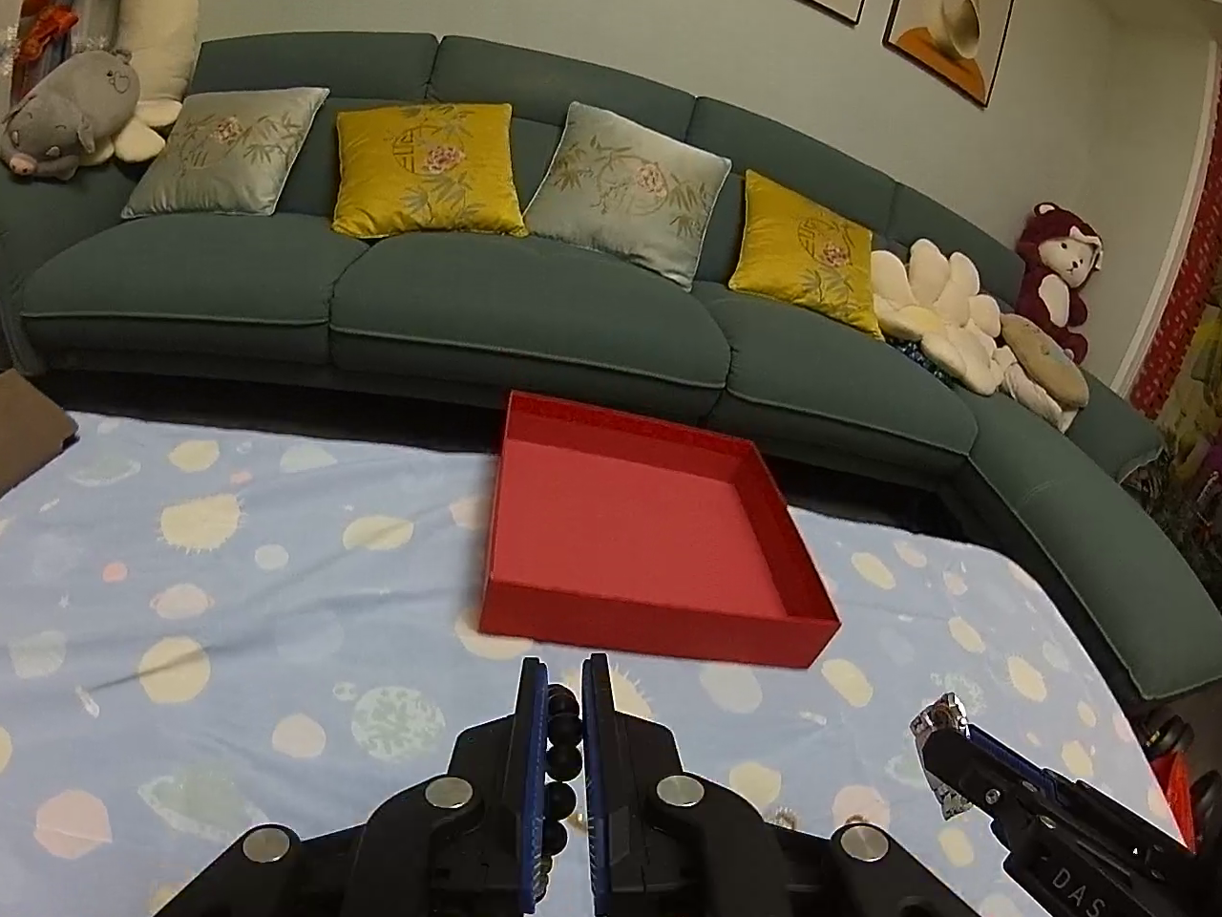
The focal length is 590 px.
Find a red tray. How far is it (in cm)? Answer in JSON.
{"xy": [639, 533], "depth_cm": 48.0}
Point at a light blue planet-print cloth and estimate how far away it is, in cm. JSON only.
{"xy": [187, 637], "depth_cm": 29.3}
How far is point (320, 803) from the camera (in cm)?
24.9
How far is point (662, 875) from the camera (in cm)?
6.4
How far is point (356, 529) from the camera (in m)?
0.401
